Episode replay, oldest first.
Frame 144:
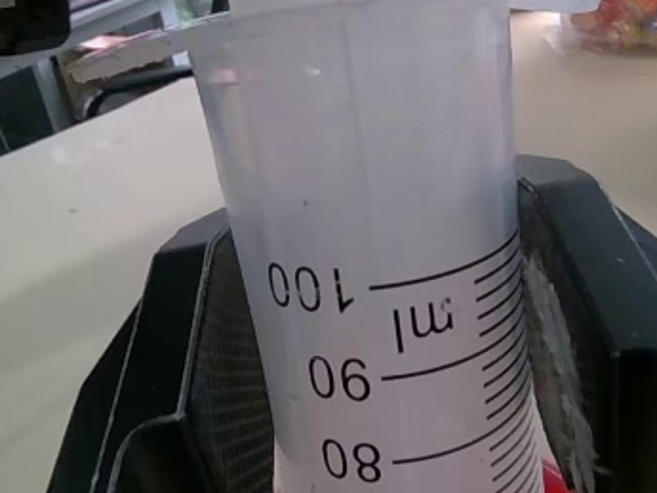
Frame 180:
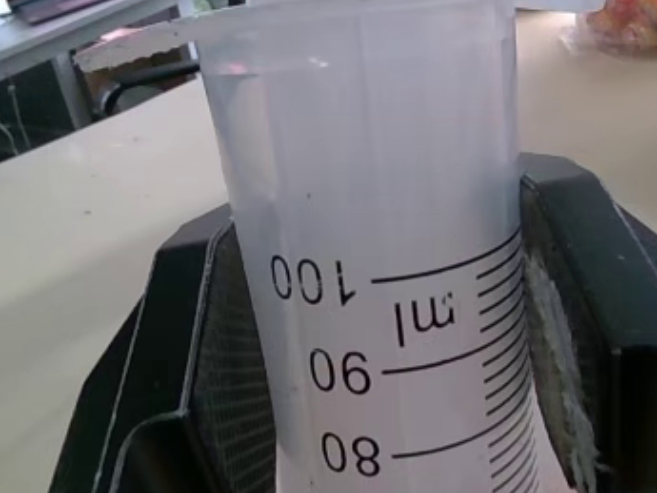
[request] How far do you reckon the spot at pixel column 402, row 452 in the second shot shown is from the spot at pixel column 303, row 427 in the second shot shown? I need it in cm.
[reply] It's about 1.1 centimeters.
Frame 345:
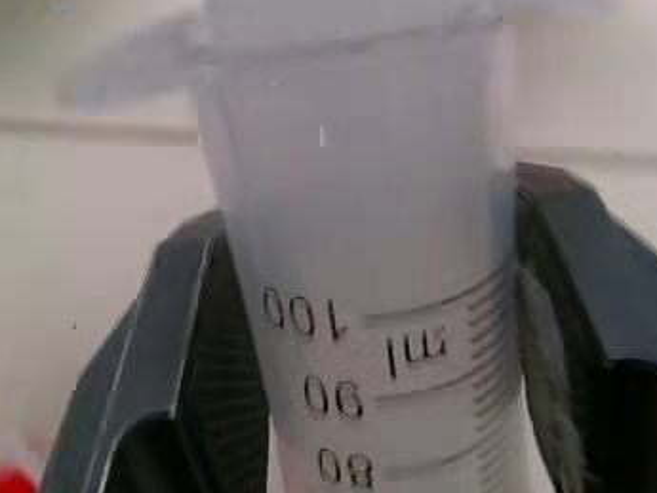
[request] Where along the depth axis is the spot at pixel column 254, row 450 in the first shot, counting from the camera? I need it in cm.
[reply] 8.0 centimeters or so.
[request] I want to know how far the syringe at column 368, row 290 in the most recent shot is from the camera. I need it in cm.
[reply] The syringe at column 368, row 290 in the most recent shot sits about 7.4 centimeters away.
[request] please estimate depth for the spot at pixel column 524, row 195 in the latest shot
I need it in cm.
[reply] Approximately 8.0 centimeters.
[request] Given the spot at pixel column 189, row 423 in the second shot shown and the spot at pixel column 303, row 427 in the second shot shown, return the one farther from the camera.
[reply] The spot at pixel column 303, row 427 in the second shot shown is the farther one.
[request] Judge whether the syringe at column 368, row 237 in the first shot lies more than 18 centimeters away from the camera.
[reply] No.
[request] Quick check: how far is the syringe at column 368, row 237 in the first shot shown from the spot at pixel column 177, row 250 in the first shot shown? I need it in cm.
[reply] Around 2.3 centimeters.
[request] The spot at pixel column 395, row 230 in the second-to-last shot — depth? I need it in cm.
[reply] I'd estimate 7.4 centimeters.
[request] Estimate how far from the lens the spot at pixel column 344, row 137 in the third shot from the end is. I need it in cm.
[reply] I'd estimate 7.2 centimeters.
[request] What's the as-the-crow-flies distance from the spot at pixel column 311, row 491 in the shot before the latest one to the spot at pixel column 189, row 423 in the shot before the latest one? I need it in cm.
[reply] roughly 3.1 centimeters
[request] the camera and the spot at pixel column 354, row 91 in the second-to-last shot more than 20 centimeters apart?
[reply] No.
